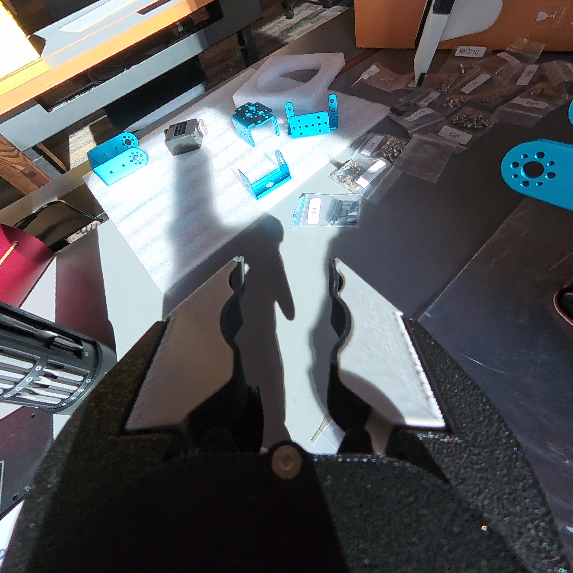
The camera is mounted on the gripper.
How far away does the surface at (246, 209) sit from the point where this was shot, in mm?
roughly 272 mm
How far away does the orange cardboard box @ (545, 4) sit from the point where this was shot, in mm?
roughly 264 mm
How far away does the grey servo @ (183, 136) sit from the point where this was shot, in mm?
roughly 338 mm
How far away does the white foam block @ (296, 77) sit from the point where this was shot, in mm?
roughly 395 mm
How far away does the white foam sheet @ (183, 209) sit from the point where this was shot, in mm?
roughly 296 mm
How far away does the surface at (170, 487) sit from the point where this was shot, in mm?
roughly 48 mm
